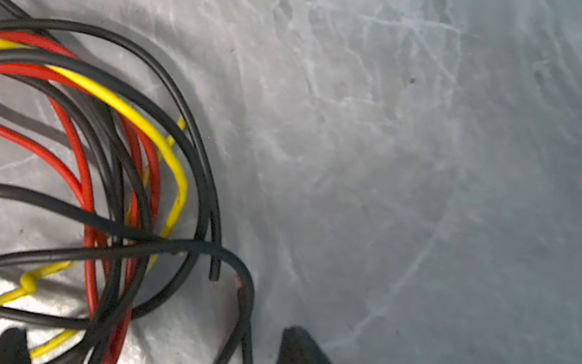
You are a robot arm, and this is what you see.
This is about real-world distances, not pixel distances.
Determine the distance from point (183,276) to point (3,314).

5.9 cm

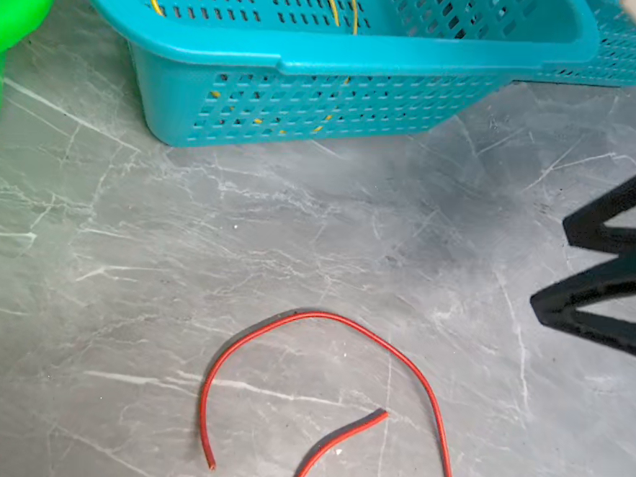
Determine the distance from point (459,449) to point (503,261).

12.5 cm

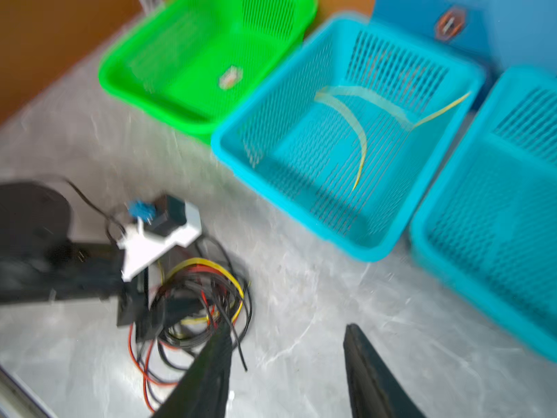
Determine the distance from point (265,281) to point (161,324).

13.8 cm

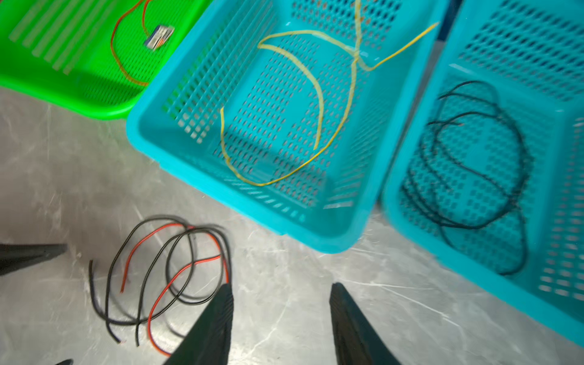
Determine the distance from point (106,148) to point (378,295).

45.5 cm

